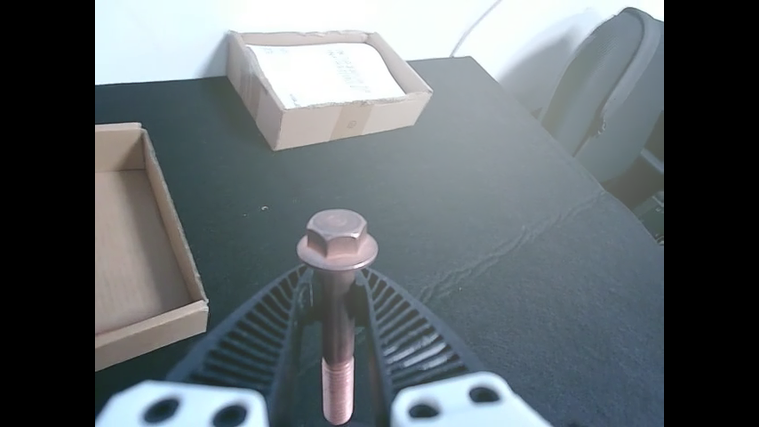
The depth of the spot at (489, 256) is 15.6 inches.
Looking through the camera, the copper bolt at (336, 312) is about 4.6 inches away.
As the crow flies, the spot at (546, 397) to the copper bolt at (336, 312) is 11.0 inches.
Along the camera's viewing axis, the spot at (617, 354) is 14.5 inches out.
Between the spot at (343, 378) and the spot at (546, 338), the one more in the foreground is the spot at (343, 378).
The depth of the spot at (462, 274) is 14.7 inches.
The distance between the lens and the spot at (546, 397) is 12.7 inches.
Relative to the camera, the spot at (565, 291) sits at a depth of 15.7 inches.
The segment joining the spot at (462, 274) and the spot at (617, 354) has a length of 6.2 inches.
